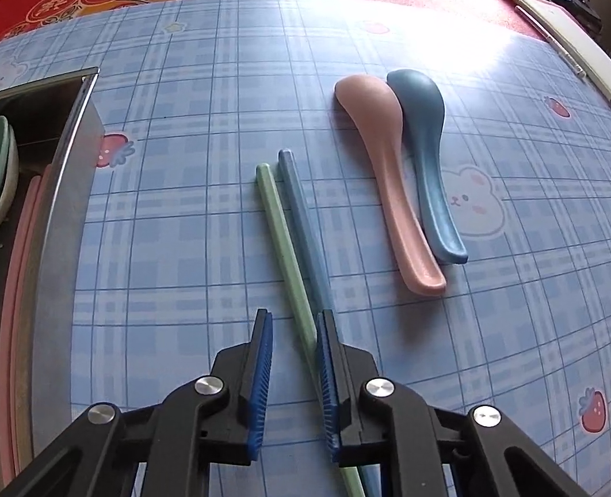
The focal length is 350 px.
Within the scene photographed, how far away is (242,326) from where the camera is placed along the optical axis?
0.446 feet

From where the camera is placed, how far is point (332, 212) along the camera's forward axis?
16.3 centimetres

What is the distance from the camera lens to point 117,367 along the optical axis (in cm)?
12.1

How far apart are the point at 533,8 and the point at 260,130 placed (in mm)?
454

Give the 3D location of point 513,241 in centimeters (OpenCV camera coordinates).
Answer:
(11.3, -0.2, 16.9)

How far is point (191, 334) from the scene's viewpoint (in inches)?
5.19

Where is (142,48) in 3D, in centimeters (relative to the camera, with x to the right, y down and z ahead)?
(-11.7, -14.4, 20.7)

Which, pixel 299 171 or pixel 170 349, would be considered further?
pixel 299 171

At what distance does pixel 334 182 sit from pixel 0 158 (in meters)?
0.17

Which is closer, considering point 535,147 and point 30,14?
point 535,147

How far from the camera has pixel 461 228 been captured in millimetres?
168

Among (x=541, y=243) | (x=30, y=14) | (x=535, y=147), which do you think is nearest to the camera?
(x=541, y=243)

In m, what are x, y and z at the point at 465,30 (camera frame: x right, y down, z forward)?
(0.160, -0.210, 0.273)

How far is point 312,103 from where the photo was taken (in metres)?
0.19

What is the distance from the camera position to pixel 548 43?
12.12 inches

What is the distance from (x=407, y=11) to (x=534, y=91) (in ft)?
0.46

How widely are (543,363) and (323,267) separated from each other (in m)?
0.12

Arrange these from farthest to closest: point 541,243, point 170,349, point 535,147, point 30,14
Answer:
point 30,14
point 535,147
point 541,243
point 170,349

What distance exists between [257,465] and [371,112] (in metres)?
0.17

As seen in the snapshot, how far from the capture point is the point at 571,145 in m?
0.22

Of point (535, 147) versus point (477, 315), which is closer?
point (477, 315)

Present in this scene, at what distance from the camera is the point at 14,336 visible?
0.368 ft

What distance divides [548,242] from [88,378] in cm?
24.2
